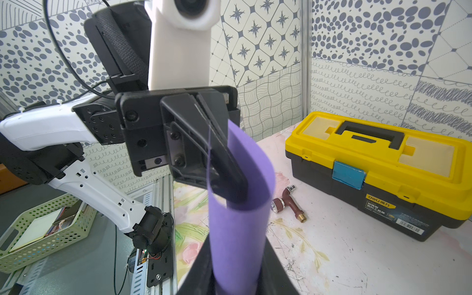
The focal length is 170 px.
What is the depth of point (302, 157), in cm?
49.2
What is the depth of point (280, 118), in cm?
85.6
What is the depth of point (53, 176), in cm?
32.7
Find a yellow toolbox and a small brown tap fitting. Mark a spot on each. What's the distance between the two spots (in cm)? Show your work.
Yellow toolbox: pixel (399, 172), depth ≈ 33.1 cm
Small brown tap fitting: pixel (286, 201), depth ≈ 51.6 cm
Offset across the image ≈ 20.3 cm
Depth offset = 51.6 - 33.1 = 18.5 cm
Total distance = sqrt(offset across the image^2 + depth offset^2) = sqrt(20.3^2 + 18.5^2) = 27.5 cm
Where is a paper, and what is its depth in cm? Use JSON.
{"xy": [41, 228], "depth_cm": 65.0}
